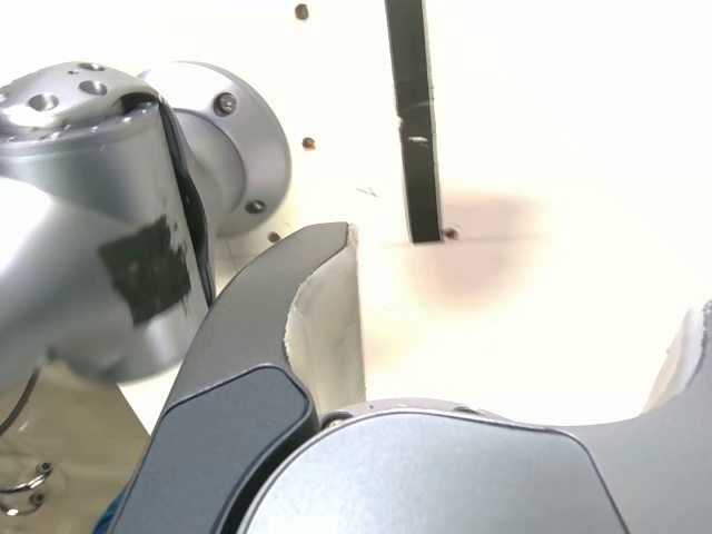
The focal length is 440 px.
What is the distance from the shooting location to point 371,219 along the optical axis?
0.906 ft

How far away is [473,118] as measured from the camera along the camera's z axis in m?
0.235

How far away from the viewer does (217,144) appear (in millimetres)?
227

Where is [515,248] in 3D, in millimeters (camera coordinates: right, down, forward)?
(104, -12, 277)

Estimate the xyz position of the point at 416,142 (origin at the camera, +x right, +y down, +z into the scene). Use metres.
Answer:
(0.036, -0.070, 0.246)

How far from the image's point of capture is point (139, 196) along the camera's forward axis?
0.496ft

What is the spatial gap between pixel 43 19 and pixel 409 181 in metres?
0.216

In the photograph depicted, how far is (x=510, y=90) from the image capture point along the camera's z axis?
0.225m

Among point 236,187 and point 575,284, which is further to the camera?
point 575,284

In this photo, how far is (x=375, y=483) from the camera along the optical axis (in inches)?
2.09

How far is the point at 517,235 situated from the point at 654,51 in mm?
114

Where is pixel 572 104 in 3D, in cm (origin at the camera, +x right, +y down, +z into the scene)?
(11.5, -8.6, 22.6)

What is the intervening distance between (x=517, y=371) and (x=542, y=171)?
0.163m

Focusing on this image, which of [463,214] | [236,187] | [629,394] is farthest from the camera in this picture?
[629,394]

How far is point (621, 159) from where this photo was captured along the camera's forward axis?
239 millimetres

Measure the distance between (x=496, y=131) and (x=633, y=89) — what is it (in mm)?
69

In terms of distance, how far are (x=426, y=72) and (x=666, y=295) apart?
0.708ft

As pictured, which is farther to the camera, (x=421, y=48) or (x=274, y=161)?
(x=274, y=161)

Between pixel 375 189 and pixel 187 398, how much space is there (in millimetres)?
209

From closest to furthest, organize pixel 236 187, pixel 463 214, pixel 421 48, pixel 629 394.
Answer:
pixel 421 48 < pixel 236 187 < pixel 463 214 < pixel 629 394

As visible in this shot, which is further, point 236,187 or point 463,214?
point 463,214

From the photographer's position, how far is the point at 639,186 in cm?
24.6

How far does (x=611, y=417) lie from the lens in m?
0.355
